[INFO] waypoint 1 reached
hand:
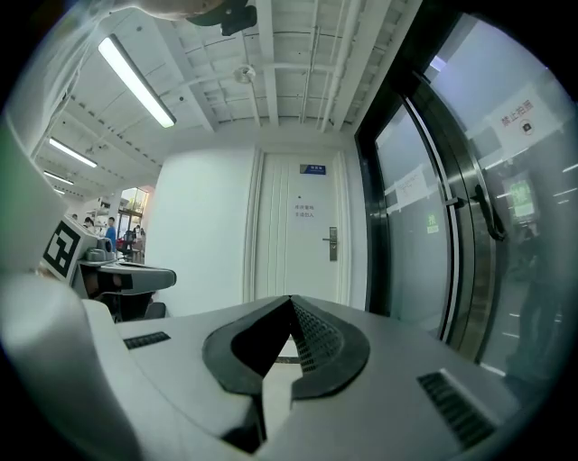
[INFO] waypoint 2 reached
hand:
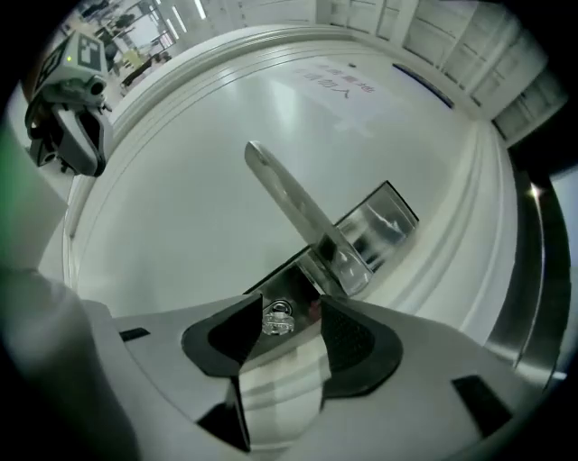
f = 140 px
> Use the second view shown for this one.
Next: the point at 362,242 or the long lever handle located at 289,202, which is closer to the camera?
the long lever handle located at 289,202
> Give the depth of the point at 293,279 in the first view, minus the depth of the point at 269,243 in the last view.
1.10 m
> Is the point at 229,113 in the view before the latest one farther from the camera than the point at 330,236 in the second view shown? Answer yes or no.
yes
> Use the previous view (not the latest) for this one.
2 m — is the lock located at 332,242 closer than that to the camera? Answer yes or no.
yes
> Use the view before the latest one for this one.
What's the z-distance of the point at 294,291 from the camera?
about 1.24 m
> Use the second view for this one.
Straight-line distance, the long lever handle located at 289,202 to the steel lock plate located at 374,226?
about 0.11 m
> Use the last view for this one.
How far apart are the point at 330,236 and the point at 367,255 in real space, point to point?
about 0.09 m
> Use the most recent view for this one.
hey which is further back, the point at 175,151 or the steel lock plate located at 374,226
the point at 175,151
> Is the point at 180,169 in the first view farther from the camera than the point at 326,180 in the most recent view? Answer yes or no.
yes
